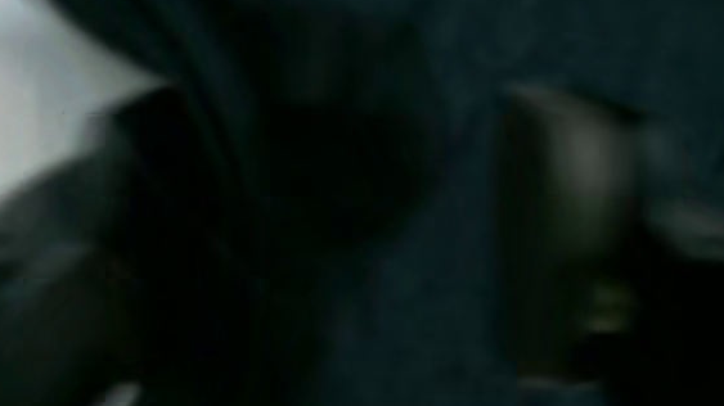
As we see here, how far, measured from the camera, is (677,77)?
0.455 ft

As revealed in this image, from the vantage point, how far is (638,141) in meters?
0.080

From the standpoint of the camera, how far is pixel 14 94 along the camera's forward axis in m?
0.112

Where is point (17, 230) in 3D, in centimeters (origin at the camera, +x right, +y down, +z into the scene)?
(-3.9, 0.3, 7.9)

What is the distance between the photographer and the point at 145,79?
10.8cm

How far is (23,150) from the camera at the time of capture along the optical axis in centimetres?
11.4

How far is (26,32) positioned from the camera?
0.360ft

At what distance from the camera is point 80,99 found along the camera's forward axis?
0.360 feet

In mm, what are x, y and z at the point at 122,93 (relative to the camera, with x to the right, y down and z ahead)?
(-37, -17, 108)

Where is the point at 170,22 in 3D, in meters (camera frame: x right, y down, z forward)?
(-0.030, -0.028, 0.107)

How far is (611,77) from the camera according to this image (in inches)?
5.28

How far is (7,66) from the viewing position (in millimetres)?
111
